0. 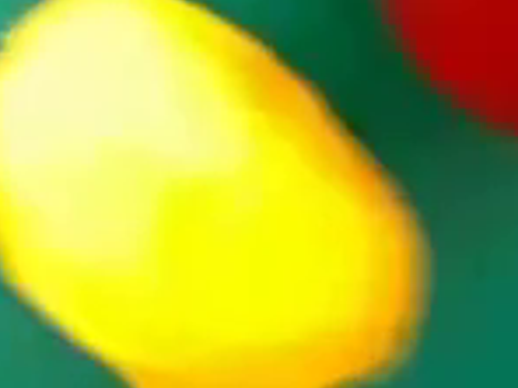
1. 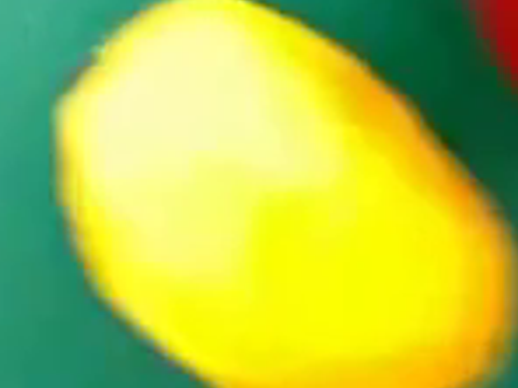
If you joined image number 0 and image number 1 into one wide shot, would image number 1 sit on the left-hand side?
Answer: yes
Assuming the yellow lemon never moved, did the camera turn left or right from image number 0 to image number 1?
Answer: left
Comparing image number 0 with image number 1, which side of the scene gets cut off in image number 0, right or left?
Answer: left
